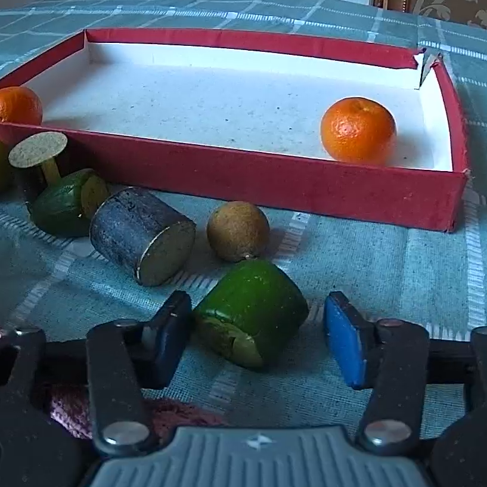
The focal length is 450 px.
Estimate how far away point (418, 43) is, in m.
0.487
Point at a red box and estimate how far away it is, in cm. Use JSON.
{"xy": [164, 92], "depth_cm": 33.9}
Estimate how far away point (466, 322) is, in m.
0.168
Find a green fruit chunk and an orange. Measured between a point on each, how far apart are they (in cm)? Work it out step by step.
Green fruit chunk: at (254, 310), depth ≈ 14.1 cm
Orange: at (356, 124), depth ≈ 24.0 cm
Difference across the image ≈ 9.4 cm
Depth difference = 24.0 − 14.1 = 9.9 cm
Distance = √(difference across the image² + depth difference²) = √(9.4² + 9.9²) = 13.7 cm
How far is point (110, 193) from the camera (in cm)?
21.0
